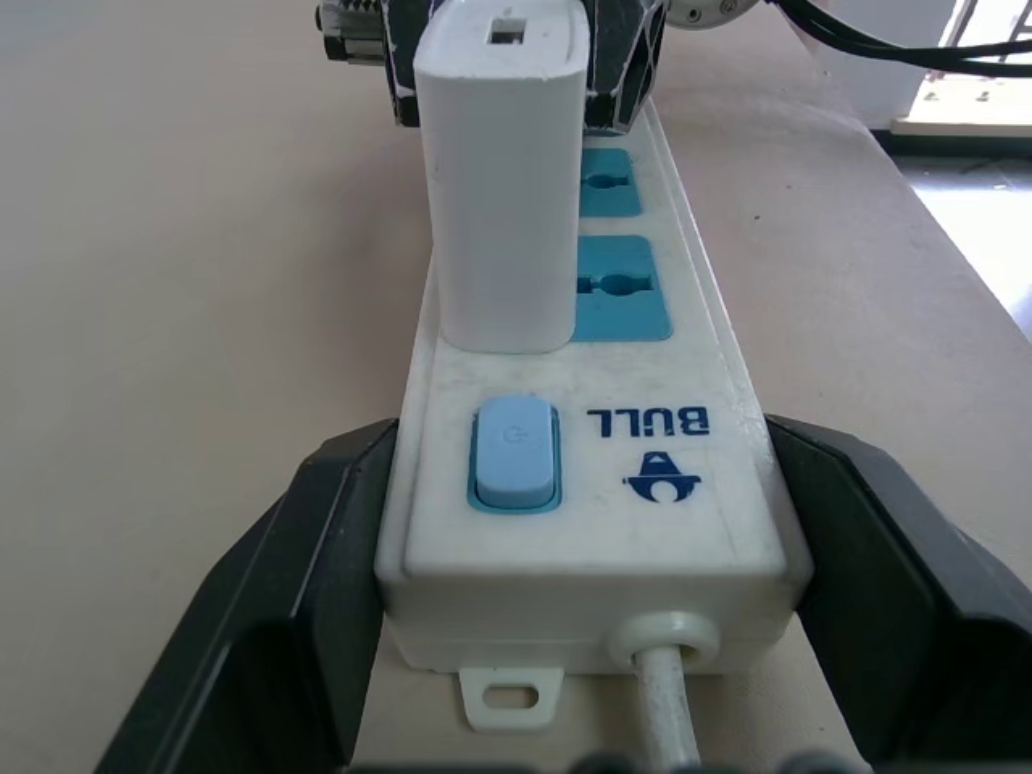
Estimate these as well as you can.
**Question:** Suppose the camera sits at the origin with axes x right, y down, z forward. Where, in cm, is the white charger?
**Answer:** (-0.2, -3.0, 8.9)

**Question:** Where would the power strip be in the camera's coordinate system (x right, y down, z forward)? Give x, y, z in cm.
**Answer:** (2.9, -0.9, 11.3)

**Question:** Where is the blue rocker switch located with respect to the camera? Answer as x, y, z in cm, with axes x right, y down, z forward.
**Answer:** (-0.1, 0.9, 9.0)

